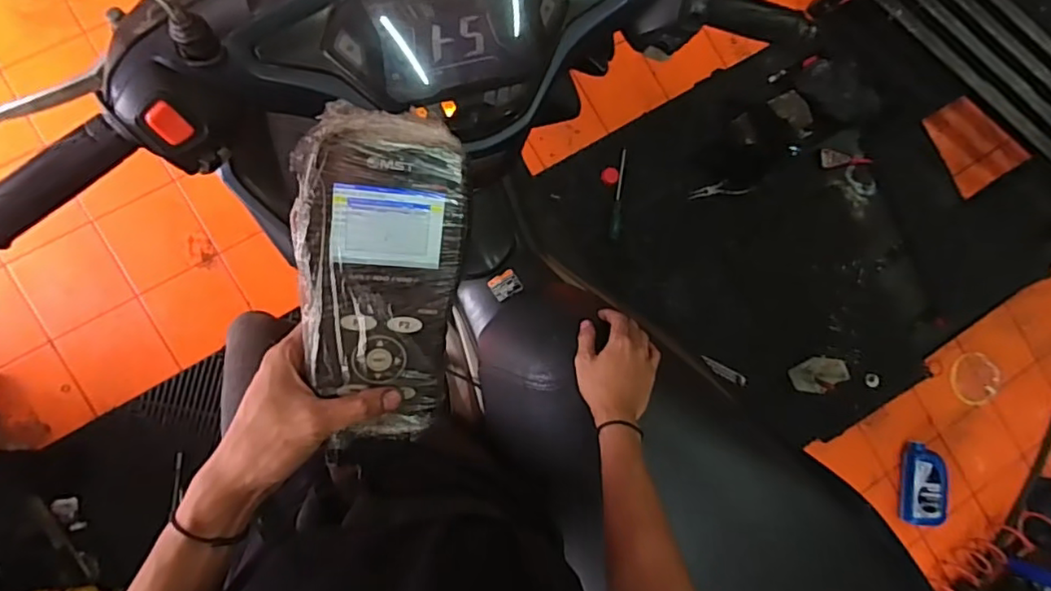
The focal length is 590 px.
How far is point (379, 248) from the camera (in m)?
0.389
